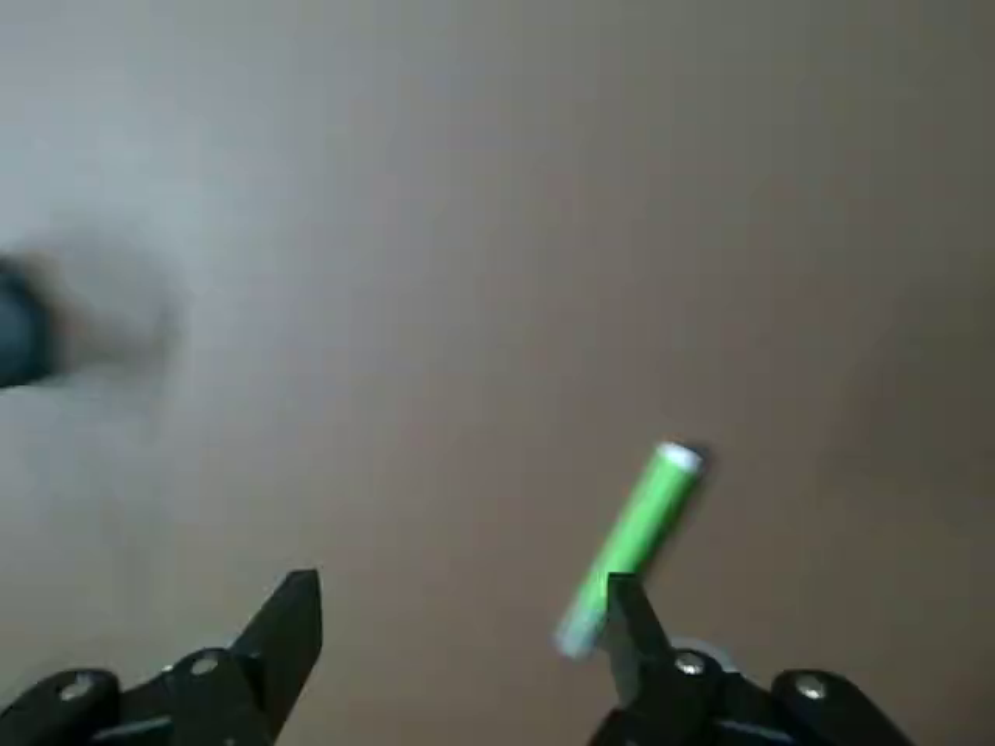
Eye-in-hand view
| the green marker lateral displacement | Right 80 millimeters |
| fingertip plane to the green marker | 139 millimeters |
